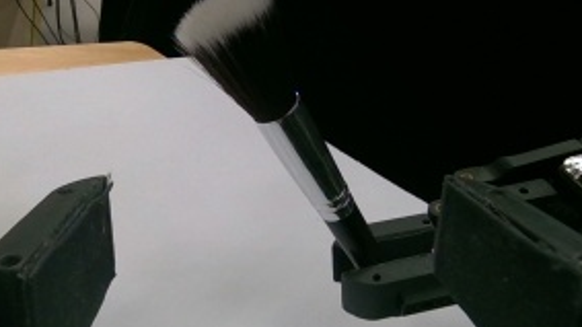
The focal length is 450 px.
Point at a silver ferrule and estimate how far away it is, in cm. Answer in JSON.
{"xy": [297, 140], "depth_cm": 12.1}
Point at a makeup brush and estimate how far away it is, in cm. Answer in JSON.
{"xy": [229, 33], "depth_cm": 9.8}
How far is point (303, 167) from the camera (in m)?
0.128
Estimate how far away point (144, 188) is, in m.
0.351
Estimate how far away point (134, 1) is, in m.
1.427
